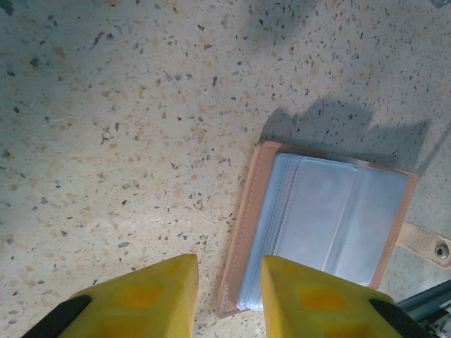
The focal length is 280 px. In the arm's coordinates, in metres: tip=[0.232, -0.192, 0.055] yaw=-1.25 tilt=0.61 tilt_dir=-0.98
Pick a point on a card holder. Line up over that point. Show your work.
Card holder: pixel (315, 210)
Where the gripper would land: (175, 216)
Error right in the image ≈ 0.080 m
Error up in the image ≈ -0.013 m (measured parallel to the ground, though from here the point appears above the landing spot)
Image right, in the arm's axes = (cos(yaw), sin(yaw)) = (cos(-1.25), sin(-1.25)) = (0.315, -0.949)
Image up, in the arm's axes = (-sin(yaw), cos(yaw)) = (0.949, 0.315)
Move = error right × image right + error up × image up = 0.080 × (0.315, -0.949) + (-0.013) × (0.949, 0.315) = (0.013, -0.080) m
Goal = tip + move = (0.232, -0.192) + (0.013, -0.080) = (0.245, -0.272) m
Distance to move = √(0.013² + (-0.080)²) = 0.081 m
Lined up already (within 0.02 m)? 0.081 ≥ 0.02, so no
